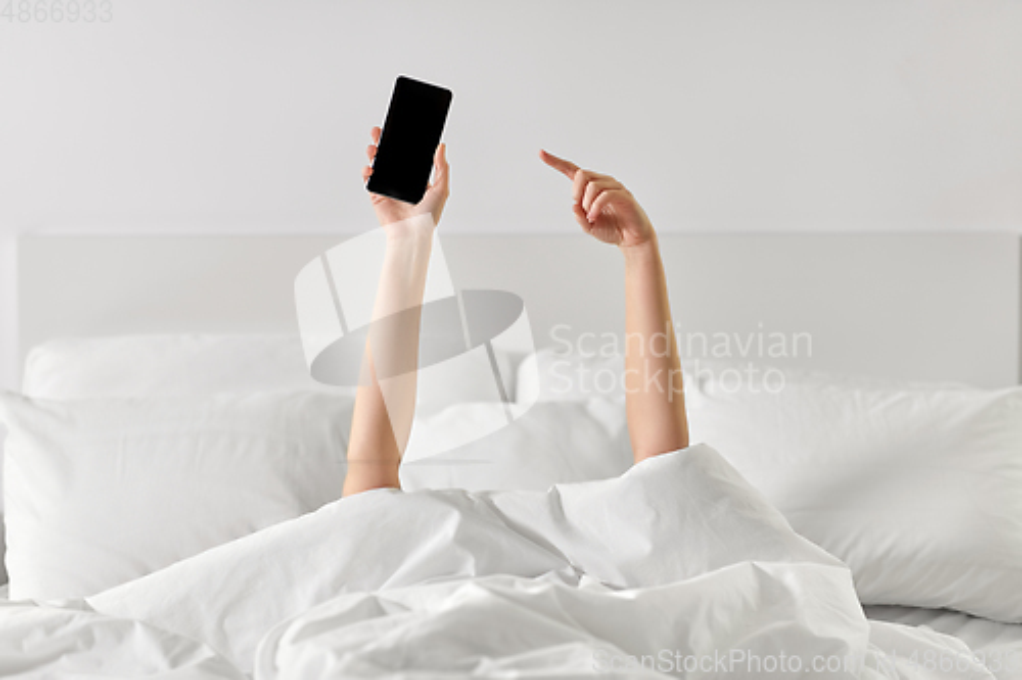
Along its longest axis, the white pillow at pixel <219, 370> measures 2 ft.
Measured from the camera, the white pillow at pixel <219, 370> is 6 ft away.
